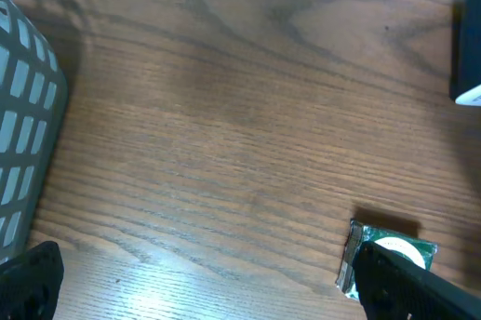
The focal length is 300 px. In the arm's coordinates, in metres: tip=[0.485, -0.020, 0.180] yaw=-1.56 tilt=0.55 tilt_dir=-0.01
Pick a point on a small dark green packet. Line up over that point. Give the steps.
Small dark green packet: pixel (417, 249)
Going straight down, the gripper lands at: (201, 208)
Offset right in the picture ≈ 0.179 m
Offset up in the picture ≈ -0.031 m
Picture right, in the arm's axes = (cos(yaw), sin(yaw)) = (cos(-1.56), sin(-1.56)) = (0.011, -1.000)
Picture up, in the arm's axes = (-sin(yaw), cos(yaw)) = (1.000, 0.011)
Move = offset right × picture right + offset up × picture up = 0.179 × (0.011, -1.000) + (-0.031) × (1.000, 0.011) = (-0.029, -0.179) m
Goal = tip + move = (0.485, -0.020) + (-0.029, -0.179) = (0.456, -0.199) m
Length of the move = √((-0.029)² + (-0.179)²) = 0.181 m
Lined up before moving (within 0.02 m)? 0.181 ≥ 0.02, so no
